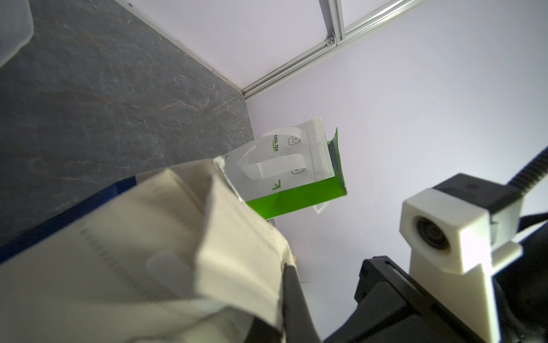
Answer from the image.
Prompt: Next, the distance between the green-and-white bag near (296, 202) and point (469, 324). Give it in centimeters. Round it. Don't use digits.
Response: Twenty-six centimetres.

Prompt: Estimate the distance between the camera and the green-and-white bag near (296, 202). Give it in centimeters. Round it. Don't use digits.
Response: Thirty-five centimetres.

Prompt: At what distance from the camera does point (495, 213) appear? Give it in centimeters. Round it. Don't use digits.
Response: Seven centimetres.

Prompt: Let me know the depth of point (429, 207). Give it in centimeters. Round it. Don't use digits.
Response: Nine centimetres.

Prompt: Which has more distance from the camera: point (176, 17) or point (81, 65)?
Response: Point (176, 17).

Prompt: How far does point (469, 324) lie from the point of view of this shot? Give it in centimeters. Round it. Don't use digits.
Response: Nine centimetres.

